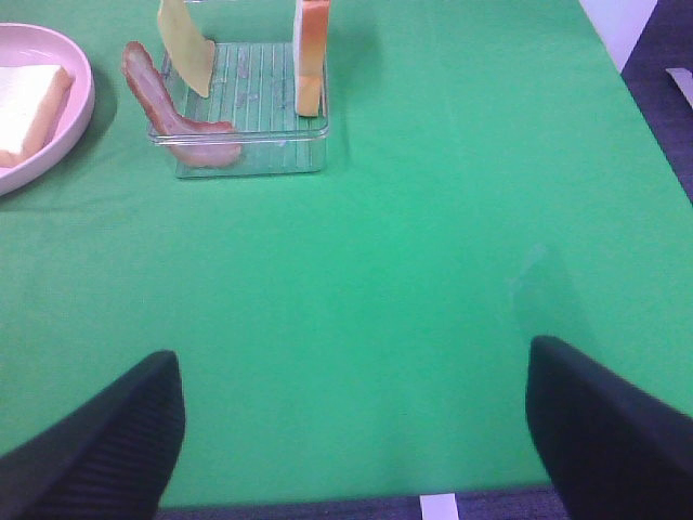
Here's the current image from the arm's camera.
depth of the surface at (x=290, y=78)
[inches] 19.8 in or so.
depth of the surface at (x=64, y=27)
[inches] 21.6 in or so.
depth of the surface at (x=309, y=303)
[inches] 14.7 in or so.
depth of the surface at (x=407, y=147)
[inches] 18.0 in or so.
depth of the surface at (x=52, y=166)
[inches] 17.4 in or so.
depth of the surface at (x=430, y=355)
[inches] 13.9 in or so.
